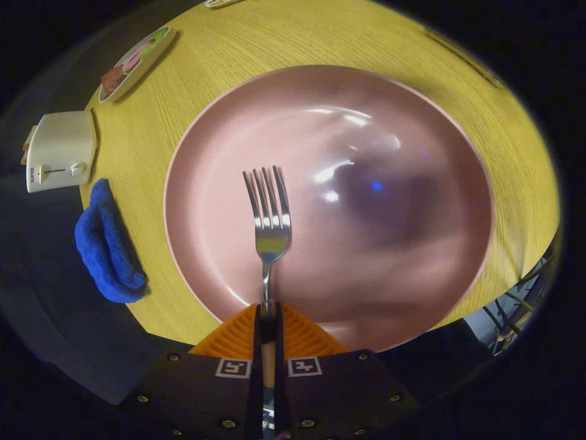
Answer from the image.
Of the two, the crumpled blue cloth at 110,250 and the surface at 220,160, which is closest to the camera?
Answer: the surface at 220,160
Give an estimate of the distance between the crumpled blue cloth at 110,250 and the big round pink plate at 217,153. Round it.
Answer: 19 centimeters
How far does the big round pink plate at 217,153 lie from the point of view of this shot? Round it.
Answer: 12 centimeters
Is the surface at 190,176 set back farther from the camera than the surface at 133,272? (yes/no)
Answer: no
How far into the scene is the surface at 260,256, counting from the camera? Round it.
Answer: 12 centimeters
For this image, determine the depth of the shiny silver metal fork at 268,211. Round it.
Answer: 12 centimeters
